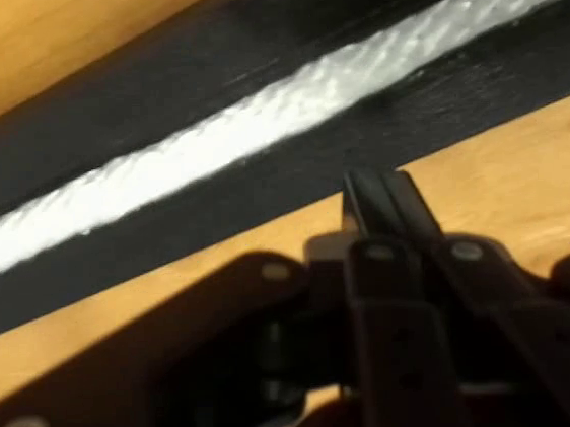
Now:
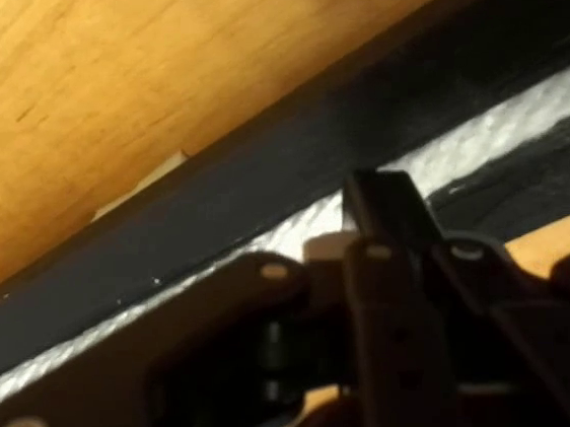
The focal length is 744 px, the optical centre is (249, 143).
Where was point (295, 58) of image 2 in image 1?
[58, 79]
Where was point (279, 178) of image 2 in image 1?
[9, 182]
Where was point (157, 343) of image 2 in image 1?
on the gripper
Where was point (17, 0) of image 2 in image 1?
out of view
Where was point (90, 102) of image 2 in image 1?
out of view
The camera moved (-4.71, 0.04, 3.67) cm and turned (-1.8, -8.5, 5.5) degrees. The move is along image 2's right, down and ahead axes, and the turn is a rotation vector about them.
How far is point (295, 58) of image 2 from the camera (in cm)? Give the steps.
Match in image 1: (58, 79)
Lens distortion: small
Corrected for the turn = (58, 79) rotated by (1.8, 8.5, -5.5) degrees = (165, 70)
Parallax in x = 165 - 295 = -130 px
Pixels from centre = 165 - 249 = -84 px
Depth = (focal length * move right - pixels from centre * move ahead) / parallax = (744 * (-4.71) - (-84) * 3.67) / (-130) = (-3504.24 - (-308.28)) / (-130) = -3195.96 / (-130) = 24.6 cm
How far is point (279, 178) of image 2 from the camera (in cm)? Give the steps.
Match in image 1: (9, 182)
Lens distortion: small
Corrected for the turn = (9, 182) rotated by (1.8, 8.5, -5.5) degrees = (130, 174)
Parallax in x = 130 - 279 = -149 px
Pixels from centre = 130 - 249 = -119 px
Depth = (focal length * move right - pixels from centre * move ahead) / parallax = (744 * (-4.71) - (-119) * 3.67) / (-149) = (-3504.24 - (-436.73)) / (-149) = -3067.51 / (-149) = 20.6 cm
